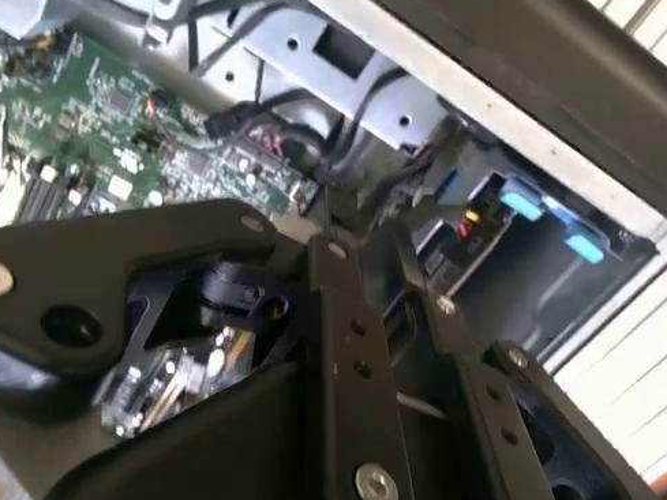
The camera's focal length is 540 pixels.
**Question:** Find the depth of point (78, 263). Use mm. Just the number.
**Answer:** 77

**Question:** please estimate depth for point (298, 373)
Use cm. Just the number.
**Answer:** 8.6

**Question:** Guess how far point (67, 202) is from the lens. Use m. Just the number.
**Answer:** 0.340

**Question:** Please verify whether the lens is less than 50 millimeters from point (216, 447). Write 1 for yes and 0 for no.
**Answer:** 0

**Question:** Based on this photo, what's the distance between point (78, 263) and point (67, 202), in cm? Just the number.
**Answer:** 29.6

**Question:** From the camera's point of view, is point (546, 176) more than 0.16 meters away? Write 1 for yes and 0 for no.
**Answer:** 1

